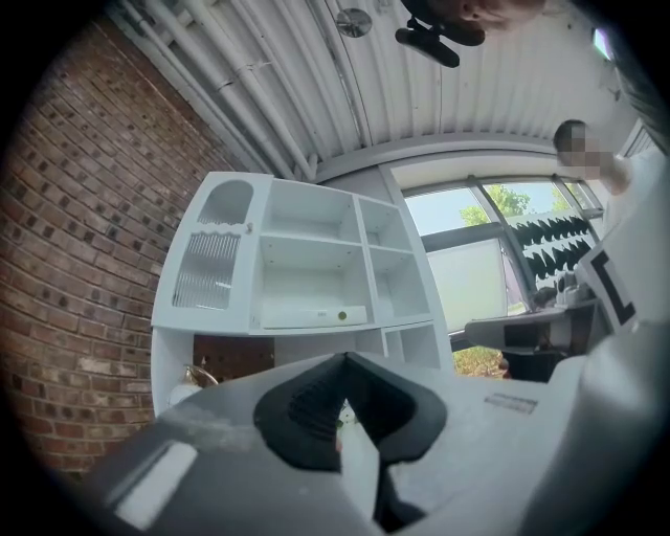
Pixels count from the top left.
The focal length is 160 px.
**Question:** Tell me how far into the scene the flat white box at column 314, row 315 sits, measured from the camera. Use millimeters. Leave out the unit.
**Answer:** 435

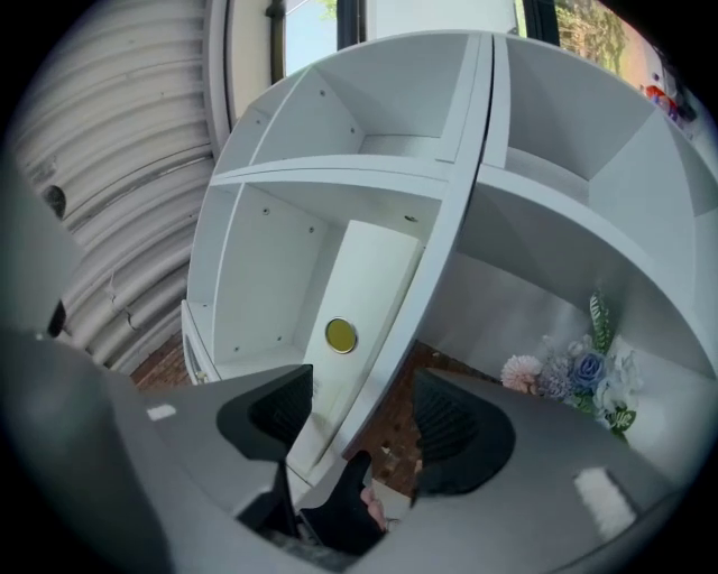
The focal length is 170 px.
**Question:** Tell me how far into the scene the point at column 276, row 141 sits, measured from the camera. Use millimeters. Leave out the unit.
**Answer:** 221

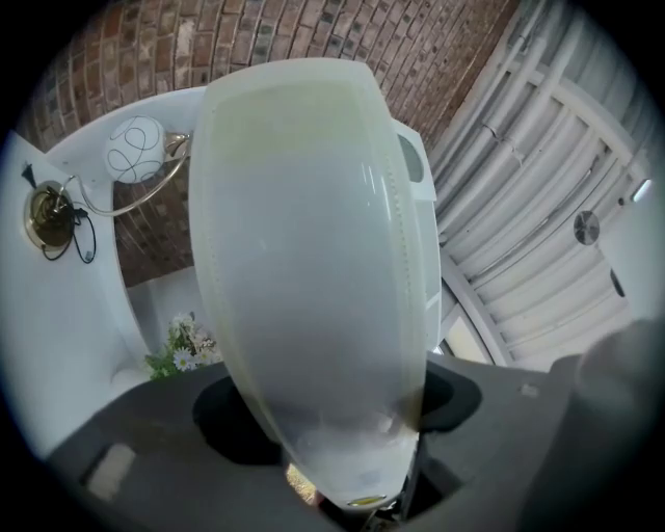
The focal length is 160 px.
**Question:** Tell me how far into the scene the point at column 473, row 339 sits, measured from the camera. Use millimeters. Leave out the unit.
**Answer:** 1006

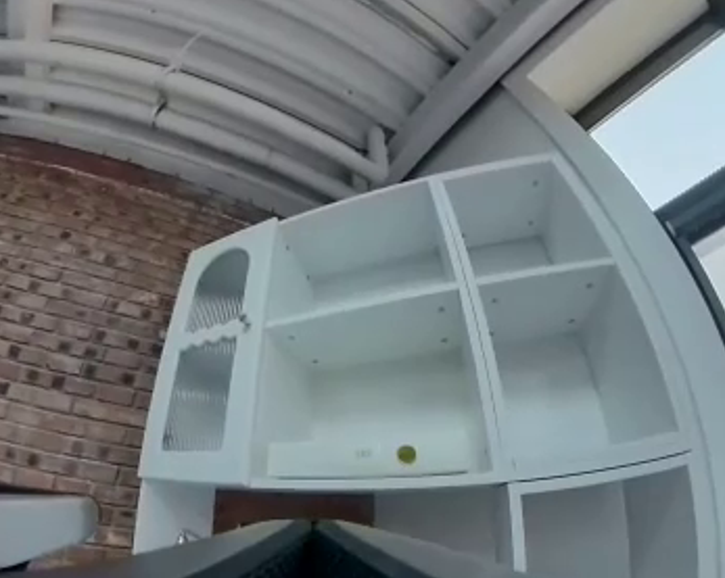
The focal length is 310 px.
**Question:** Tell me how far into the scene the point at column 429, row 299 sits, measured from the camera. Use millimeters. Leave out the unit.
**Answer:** 558

